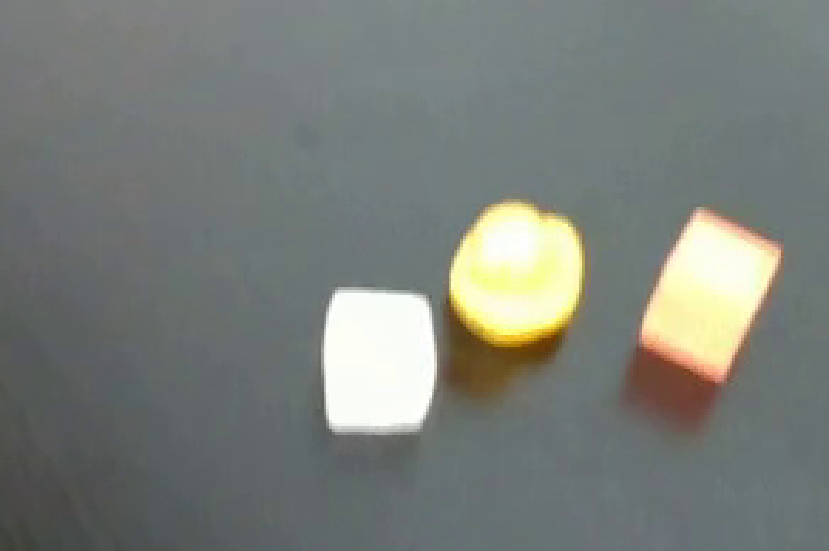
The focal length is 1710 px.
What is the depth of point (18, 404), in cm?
52.6
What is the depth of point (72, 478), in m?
0.51
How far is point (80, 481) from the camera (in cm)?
51.3
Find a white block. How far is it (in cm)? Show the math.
Position in the image: (379, 330)
Endpoints: (322, 360), (435, 360)
Apparent span = 435 - 322 = 113 px
Real span ~ 3.8 cm
Distance from the camera = focal length * real span / apparent span = 1710 * 3.8 / 113 = 57.5 cm
